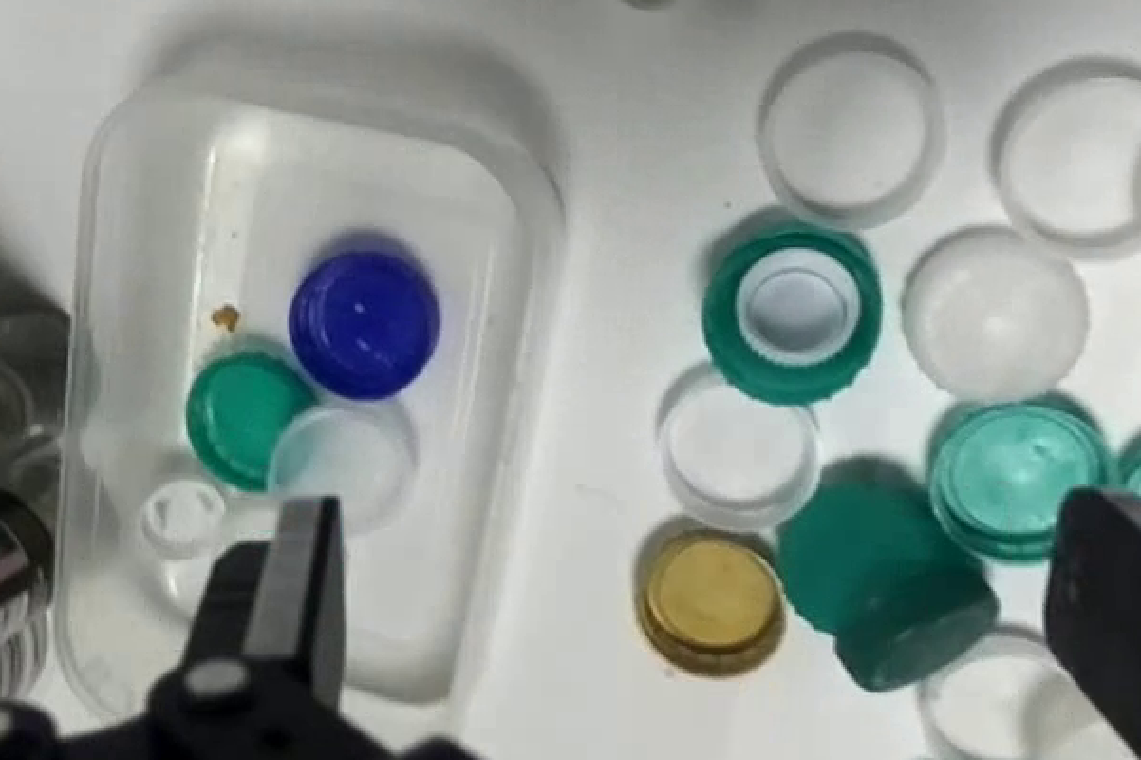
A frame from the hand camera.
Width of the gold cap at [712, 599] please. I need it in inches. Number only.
1.6
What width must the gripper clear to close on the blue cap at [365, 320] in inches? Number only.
1.7
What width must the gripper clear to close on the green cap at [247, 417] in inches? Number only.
1.1
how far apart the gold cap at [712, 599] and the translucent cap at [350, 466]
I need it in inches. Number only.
4.2
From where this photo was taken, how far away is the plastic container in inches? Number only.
14.7
